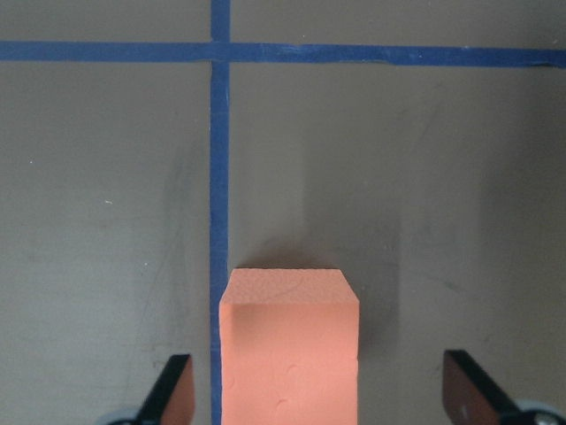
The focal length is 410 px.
Along where the gripper points, the separation between its tips and the orange block seen at [289, 322] is 0.007 metres.
The vertical component of the orange block seen at [289, 322]'s offset from the gripper axis, in the wrist image, is 0.013 metres up.
The orange block seen at [289, 322] is positioned to the gripper's left.
